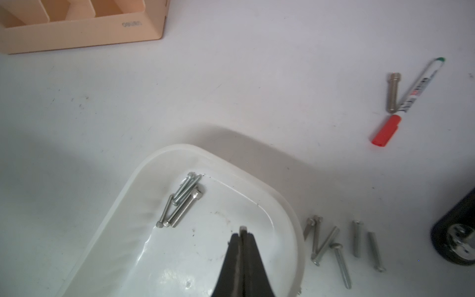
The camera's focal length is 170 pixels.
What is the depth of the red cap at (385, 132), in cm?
20.2
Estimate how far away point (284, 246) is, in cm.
17.0
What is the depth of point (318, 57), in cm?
23.9
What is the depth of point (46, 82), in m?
0.284
